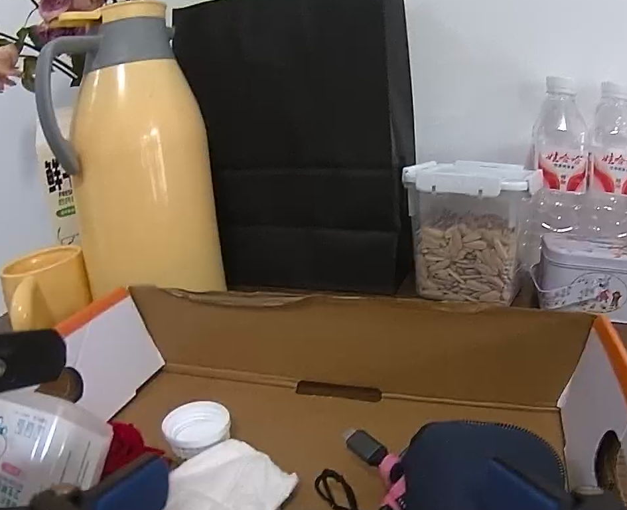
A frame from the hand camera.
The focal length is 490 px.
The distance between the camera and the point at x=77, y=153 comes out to 401 millimetres.
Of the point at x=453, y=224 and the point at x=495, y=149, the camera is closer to the point at x=453, y=224.
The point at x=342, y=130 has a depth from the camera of 467 millimetres.
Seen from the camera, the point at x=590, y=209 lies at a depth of 452 millimetres.
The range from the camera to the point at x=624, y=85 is 443 millimetres.
